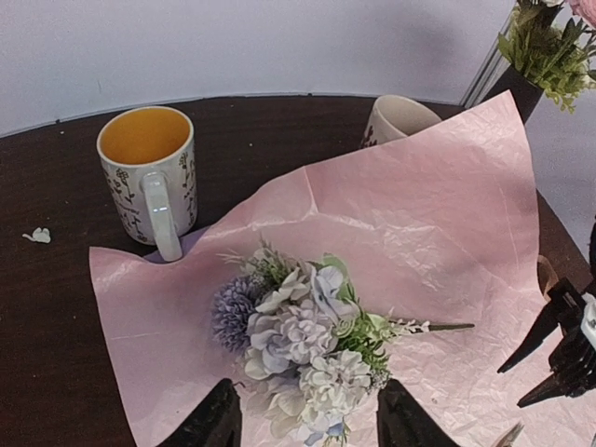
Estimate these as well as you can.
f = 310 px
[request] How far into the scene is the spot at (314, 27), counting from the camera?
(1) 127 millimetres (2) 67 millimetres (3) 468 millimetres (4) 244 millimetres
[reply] (3)
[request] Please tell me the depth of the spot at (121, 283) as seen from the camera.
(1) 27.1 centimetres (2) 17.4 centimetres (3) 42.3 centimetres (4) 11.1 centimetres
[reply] (1)
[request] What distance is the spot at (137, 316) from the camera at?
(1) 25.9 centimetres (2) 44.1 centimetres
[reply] (1)
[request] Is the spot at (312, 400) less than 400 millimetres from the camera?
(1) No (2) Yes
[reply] (2)
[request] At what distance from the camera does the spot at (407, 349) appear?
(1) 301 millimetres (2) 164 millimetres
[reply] (1)
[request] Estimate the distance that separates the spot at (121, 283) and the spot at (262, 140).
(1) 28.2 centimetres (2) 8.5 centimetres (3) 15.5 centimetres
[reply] (1)
